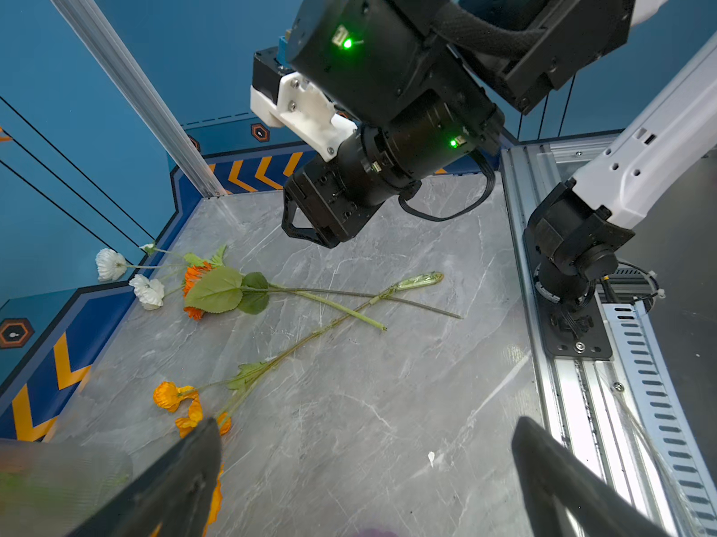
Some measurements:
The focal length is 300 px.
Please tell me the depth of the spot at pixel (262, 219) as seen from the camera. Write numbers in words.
twenty-six inches

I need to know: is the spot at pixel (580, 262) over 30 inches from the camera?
no

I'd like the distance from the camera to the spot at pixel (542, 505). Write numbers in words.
three inches

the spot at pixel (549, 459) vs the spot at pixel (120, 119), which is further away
the spot at pixel (120, 119)

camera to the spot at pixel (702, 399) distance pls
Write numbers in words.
twelve inches

